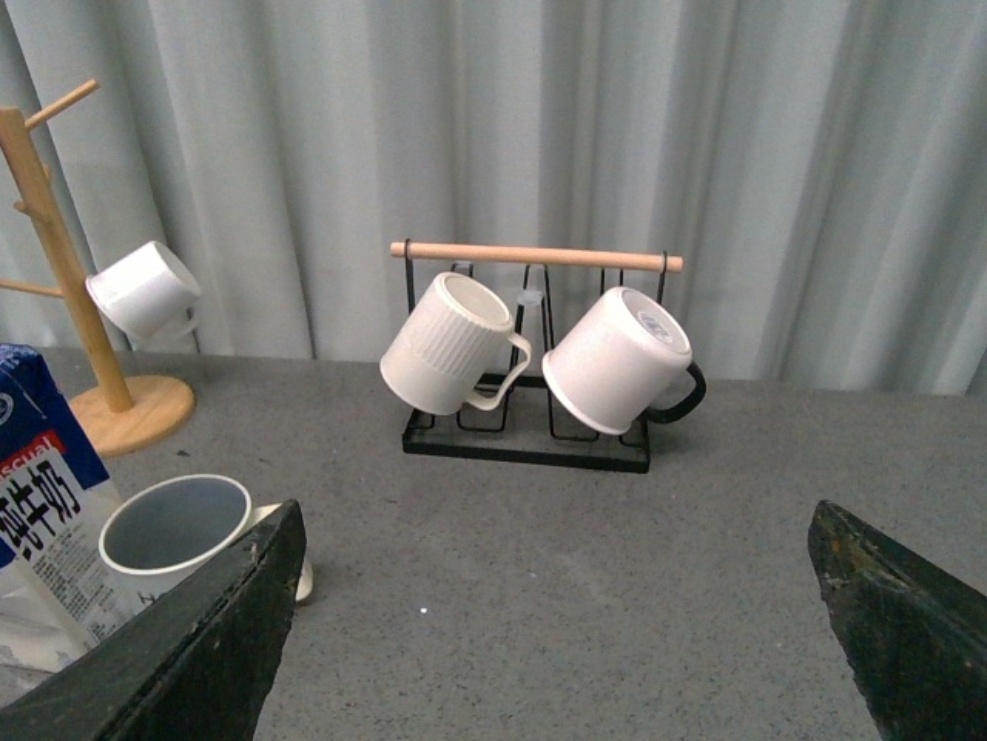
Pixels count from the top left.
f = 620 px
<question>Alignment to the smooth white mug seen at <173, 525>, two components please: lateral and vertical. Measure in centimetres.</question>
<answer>21.2 left, 20.4 down</answer>
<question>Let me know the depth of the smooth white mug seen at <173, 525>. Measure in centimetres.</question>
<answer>38.6</answer>
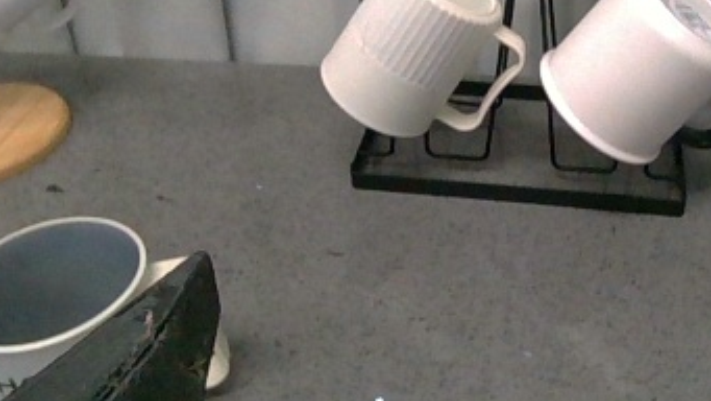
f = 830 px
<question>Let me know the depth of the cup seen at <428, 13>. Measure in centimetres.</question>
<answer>47.8</answer>
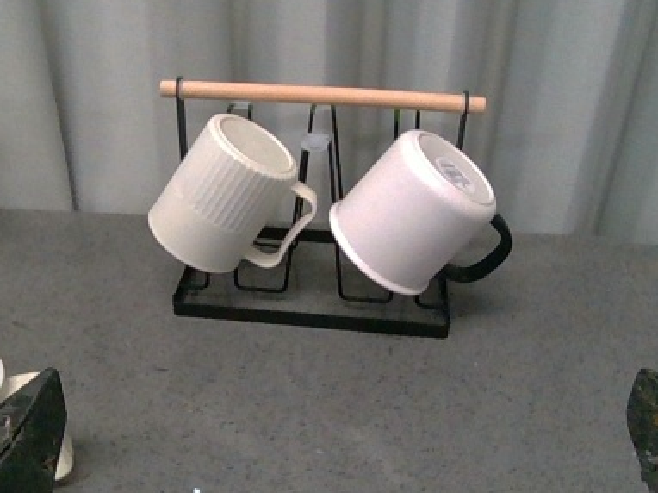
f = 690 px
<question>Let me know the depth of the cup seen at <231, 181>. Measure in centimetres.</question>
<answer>48.2</answer>
